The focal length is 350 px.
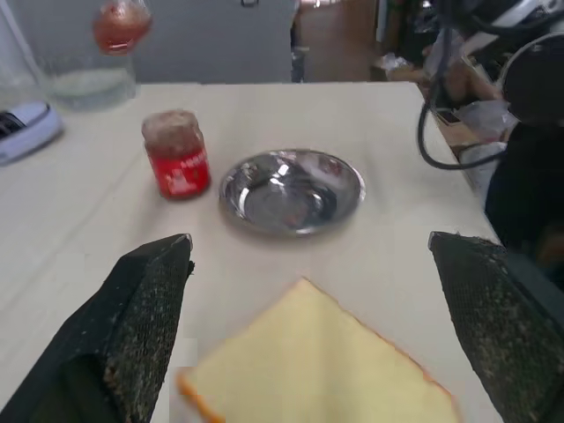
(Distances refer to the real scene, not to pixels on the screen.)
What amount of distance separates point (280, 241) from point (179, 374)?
140 mm

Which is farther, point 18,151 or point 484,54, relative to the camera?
point 18,151

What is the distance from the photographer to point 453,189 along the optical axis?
35.8 cm

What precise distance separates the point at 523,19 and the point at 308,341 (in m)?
0.271

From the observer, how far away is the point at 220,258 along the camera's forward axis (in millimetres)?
296

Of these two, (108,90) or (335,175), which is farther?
(108,90)

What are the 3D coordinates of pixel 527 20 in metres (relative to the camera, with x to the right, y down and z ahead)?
(0.175, -0.140, 0.247)

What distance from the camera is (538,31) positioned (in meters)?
0.244

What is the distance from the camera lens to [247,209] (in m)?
0.340

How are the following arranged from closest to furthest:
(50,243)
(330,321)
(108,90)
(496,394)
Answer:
(496,394), (330,321), (50,243), (108,90)

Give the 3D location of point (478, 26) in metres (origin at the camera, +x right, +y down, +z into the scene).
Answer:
(0.150, -0.145, 0.265)

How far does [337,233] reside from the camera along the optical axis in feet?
1.028

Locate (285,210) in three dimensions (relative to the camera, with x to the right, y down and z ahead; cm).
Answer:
(0.4, -0.5, 34.0)

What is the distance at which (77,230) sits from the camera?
33.5 cm

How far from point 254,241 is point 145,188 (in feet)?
0.514

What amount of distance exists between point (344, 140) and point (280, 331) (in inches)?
11.71

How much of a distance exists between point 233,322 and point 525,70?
27.4 centimetres

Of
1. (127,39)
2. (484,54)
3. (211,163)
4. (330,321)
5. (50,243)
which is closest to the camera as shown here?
(127,39)

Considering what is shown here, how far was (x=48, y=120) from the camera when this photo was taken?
47.6 centimetres

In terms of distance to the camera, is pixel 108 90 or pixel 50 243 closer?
pixel 50 243

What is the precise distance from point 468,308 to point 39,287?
31.2 centimetres

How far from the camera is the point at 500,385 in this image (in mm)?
70

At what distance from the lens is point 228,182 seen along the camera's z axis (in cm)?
34.7
